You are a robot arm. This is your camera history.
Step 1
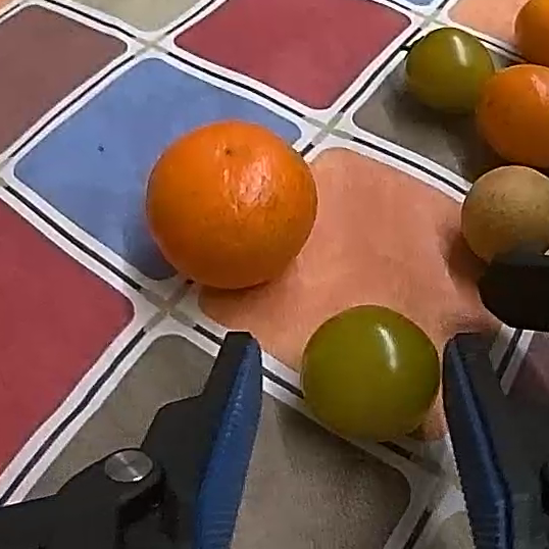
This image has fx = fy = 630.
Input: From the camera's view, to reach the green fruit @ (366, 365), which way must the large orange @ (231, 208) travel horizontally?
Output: right
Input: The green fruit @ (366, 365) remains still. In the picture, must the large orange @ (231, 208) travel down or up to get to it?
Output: down
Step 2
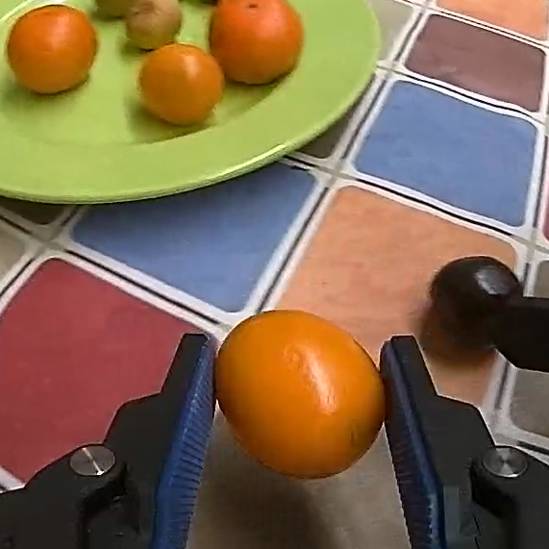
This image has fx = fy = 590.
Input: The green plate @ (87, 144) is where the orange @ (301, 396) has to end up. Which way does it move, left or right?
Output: left
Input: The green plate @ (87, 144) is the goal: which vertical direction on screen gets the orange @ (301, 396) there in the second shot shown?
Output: up
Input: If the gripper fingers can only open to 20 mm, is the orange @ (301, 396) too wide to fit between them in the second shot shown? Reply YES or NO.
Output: YES
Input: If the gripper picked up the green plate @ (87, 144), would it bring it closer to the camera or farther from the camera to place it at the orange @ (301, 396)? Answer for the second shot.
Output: closer
